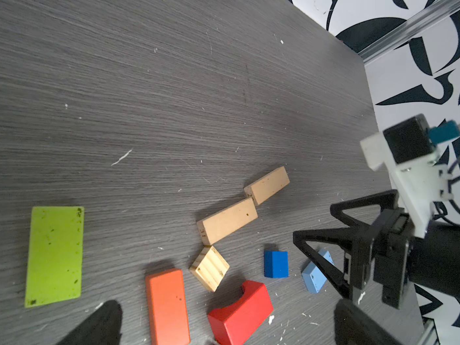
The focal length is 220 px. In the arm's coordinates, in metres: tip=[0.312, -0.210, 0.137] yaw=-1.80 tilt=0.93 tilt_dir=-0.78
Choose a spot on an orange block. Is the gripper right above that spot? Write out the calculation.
Orange block: pixel (165, 283)
Going straight down, the gripper lands at: (139, 286)
Offset right in the picture ~ 0.017 m
Offset up in the picture ~ 0.002 m
Picture right, in the arm's axes = (cos(yaw), sin(yaw)) = (cos(-1.80), sin(-1.80)) = (-0.227, -0.974)
Picture up, in the arm's axes = (-sin(yaw), cos(yaw)) = (0.974, -0.227)
Move = offset right * picture right + offset up * picture up = 0.017 * (-0.227, -0.974) + 0.002 * (0.974, -0.227) = (-0.002, -0.017) m
New position = tip + move = (0.312, -0.210) + (-0.002, -0.017) = (0.310, -0.227) m
Distance to move = sqrt((-0.002)**2 + (-0.017)**2) = 0.017 m
Lined up (within 0.02 m)? 0.017 < 0.02, so yes
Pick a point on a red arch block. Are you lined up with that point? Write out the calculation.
Red arch block: pixel (235, 320)
Going straight down, the gripper lands at: (139, 286)
Offset right in the picture ~ 0.083 m
Offset up in the picture ~ -0.031 m
Picture right, in the arm's axes = (cos(yaw), sin(yaw)) = (cos(-1.80), sin(-1.80)) = (-0.227, -0.974)
Picture up, in the arm's axes = (-sin(yaw), cos(yaw)) = (0.974, -0.227)
Move = offset right * picture right + offset up * picture up = 0.083 * (-0.227, -0.974) + (-0.031) * (0.974, -0.227) = (-0.049, -0.074) m
New position = tip + move = (0.312, -0.210) + (-0.049, -0.074) = (0.263, -0.284) m
Distance to move = sqrt((-0.049)**2 + (-0.074)**2) = 0.089 m
Lined up (within 0.02 m)? 0.089 >= 0.02, so no
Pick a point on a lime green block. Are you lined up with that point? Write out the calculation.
Lime green block: pixel (56, 236)
Going straight down, the gripper lands at: (139, 286)
Offset right in the picture ~ -0.065 m
Offset up in the picture ~ 0.035 m
Picture right, in the arm's axes = (cos(yaw), sin(yaw)) = (cos(-1.80), sin(-1.80)) = (-0.227, -0.974)
Picture up, in the arm's axes = (-sin(yaw), cos(yaw)) = (0.974, -0.227)
Move = offset right * picture right + offset up * picture up = -0.065 * (-0.227, -0.974) + 0.035 * (0.974, -0.227) = (0.049, 0.055) m
New position = tip + move = (0.312, -0.210) + (0.049, 0.055) = (0.361, -0.155) m
Distance to move = sqrt(0.049**2 + 0.055**2) = 0.074 m
Lined up (within 0.02 m)? 0.074 >= 0.02, so no
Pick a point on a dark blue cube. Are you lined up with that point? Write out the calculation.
Dark blue cube: pixel (277, 263)
Going straight down, the gripper lands at: (139, 286)
Offset right in the picture ~ 0.159 m
Offset up in the picture ~ 0.015 m
Picture right, in the arm's axes = (cos(yaw), sin(yaw)) = (cos(-1.80), sin(-1.80)) = (-0.227, -0.974)
Picture up, in the arm's axes = (-sin(yaw), cos(yaw)) = (0.974, -0.227)
Move = offset right * picture right + offset up * picture up = 0.159 * (-0.227, -0.974) + 0.015 * (0.974, -0.227) = (-0.021, -0.158) m
New position = tip + move = (0.312, -0.210) + (-0.021, -0.158) = (0.291, -0.368) m
Distance to move = sqrt((-0.021)**2 + (-0.158)**2) = 0.159 m
Lined up (within 0.02 m)? 0.159 >= 0.02, so no
